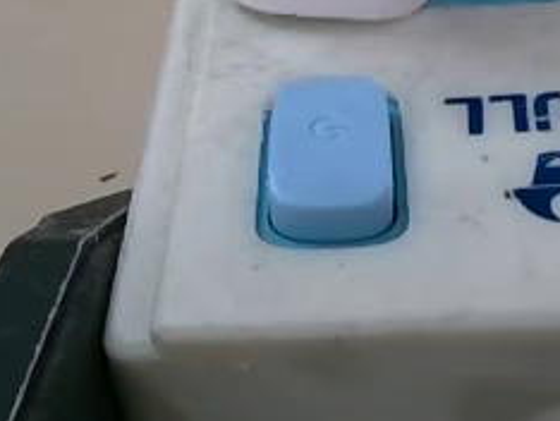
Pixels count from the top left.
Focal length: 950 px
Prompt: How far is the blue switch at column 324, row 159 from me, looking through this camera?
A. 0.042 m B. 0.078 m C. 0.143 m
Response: B

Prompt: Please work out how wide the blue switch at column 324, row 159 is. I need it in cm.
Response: 1.2 cm

